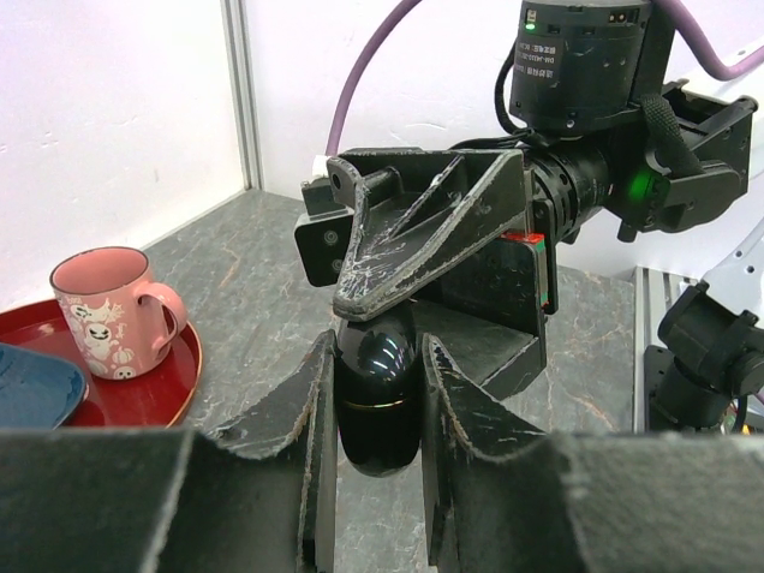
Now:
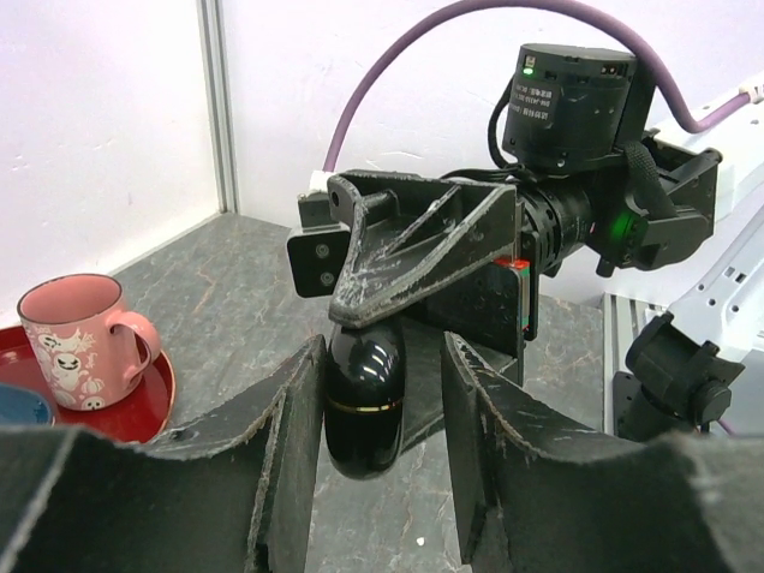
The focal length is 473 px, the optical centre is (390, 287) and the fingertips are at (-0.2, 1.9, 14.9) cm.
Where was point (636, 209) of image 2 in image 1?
[657, 168]
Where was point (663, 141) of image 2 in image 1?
[692, 91]
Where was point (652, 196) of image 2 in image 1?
[675, 152]
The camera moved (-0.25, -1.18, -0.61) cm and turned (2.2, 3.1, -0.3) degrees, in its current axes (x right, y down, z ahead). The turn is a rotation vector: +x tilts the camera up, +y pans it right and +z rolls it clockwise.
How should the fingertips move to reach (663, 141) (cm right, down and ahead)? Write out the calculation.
Same point in image 1: (692, 91)
Lens distortion: small
With the camera's turn undone = (692, 91) rotated by (-2.2, -3.1, 0.3) degrees = (654, 119)
Shift in y = 119 - 141 = -22 px
Pixels from centre = 119 - 287 = -168 px
Depth = (focal length * move down - pixels from centre * move ahead) / shift = (473 * (-1.18) - (-168) * (-0.61)) / (-22) = (-558.14 - 102.48) / (-22) = -660.62 / (-22) = 30.0 cm
Right of the camera ~ 17.6 cm
Down from the camera ~ -9.4 cm
Offset = (right, down, depth) - fingertips = (17.6, -9.4, 30.0) - (-0.2, 1.9, 14.9) = (17.8, -11.3, 15.1) cm
Between the fingers? no
